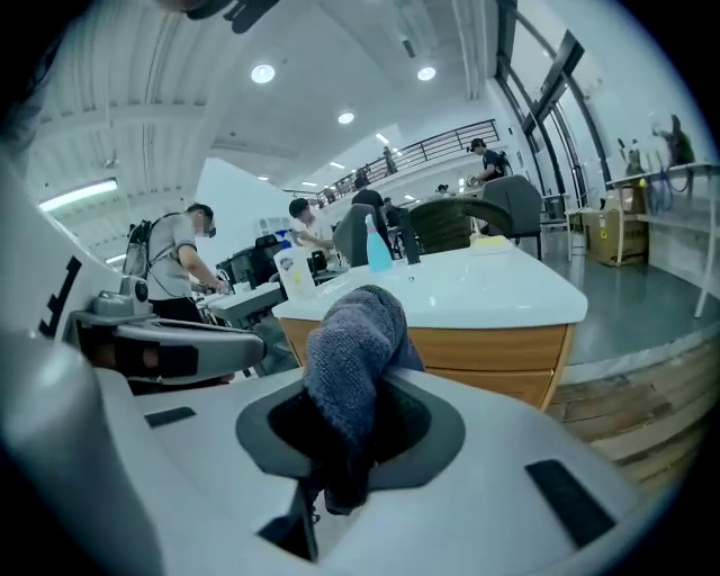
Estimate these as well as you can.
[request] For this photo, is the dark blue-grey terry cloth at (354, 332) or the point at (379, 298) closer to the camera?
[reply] the dark blue-grey terry cloth at (354, 332)
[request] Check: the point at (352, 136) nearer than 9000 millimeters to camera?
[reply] yes
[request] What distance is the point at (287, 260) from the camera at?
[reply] around 43.2 centimeters
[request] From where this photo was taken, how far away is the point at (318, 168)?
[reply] around 549.8 centimeters
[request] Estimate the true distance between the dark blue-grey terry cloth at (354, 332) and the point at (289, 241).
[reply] around 42.7 centimeters
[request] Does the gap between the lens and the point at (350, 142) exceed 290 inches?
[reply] no
